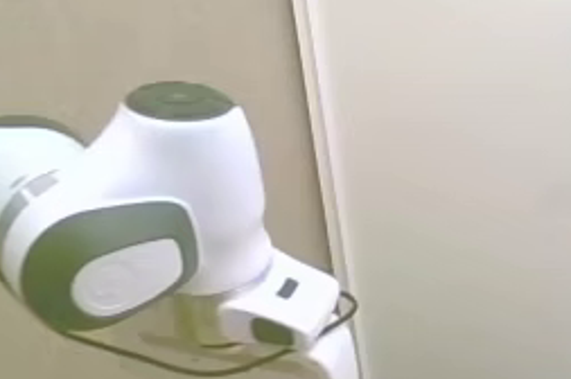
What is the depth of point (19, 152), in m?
0.566
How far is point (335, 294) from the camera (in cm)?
64.3
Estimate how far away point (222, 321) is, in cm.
61.0
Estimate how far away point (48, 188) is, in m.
0.525
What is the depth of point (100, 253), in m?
0.508
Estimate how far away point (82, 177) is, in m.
0.523
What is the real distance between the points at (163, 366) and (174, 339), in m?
0.033
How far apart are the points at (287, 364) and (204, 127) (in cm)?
19.5
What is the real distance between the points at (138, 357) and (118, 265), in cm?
19.7
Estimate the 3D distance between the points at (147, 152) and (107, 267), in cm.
7.3
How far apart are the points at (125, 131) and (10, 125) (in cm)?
11.8
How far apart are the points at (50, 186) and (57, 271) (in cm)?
5.6
